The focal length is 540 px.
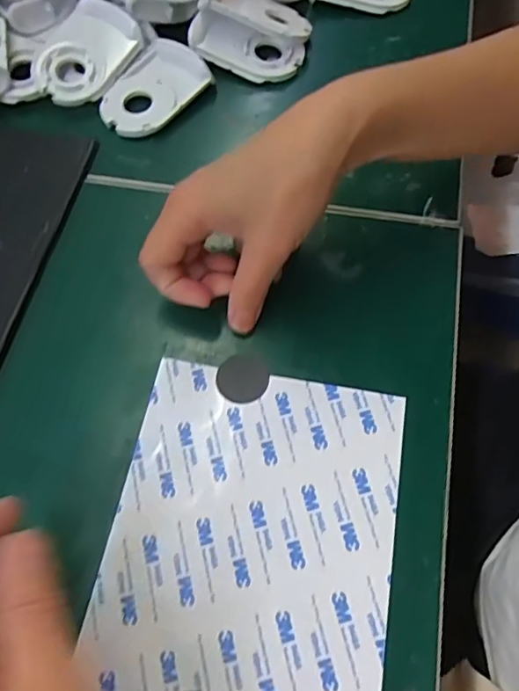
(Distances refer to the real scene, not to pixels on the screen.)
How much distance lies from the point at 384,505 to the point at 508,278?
0.91 metres

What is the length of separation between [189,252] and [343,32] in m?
0.26

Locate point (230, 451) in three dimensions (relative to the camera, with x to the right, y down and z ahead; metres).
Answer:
(-0.016, 0.056, 0.282)

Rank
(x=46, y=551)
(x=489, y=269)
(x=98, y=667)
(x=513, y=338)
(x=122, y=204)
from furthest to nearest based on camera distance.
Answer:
(x=513, y=338)
(x=489, y=269)
(x=122, y=204)
(x=98, y=667)
(x=46, y=551)

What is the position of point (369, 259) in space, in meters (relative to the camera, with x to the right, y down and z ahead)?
(0.067, -0.053, 0.329)

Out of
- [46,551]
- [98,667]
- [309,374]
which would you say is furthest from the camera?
[309,374]

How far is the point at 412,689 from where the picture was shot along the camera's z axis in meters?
0.23

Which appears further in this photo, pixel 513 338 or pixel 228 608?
pixel 513 338

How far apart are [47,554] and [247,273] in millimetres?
160

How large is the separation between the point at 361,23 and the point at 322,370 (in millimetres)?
312

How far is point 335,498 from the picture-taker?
0.27 m

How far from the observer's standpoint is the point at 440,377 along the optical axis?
29.3cm

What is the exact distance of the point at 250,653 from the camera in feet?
0.80

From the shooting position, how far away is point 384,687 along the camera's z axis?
0.23 meters

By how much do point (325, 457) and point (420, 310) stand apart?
0.11 m

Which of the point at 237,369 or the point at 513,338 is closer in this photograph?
the point at 237,369

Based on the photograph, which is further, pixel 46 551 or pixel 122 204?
pixel 122 204

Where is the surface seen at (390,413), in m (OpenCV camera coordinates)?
(0.069, 0.036, 0.285)

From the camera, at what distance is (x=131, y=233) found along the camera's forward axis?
0.34 m

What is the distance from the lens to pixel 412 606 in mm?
246

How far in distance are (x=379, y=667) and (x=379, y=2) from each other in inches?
18.48

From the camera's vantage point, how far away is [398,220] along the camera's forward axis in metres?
0.34

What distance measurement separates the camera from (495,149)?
311mm
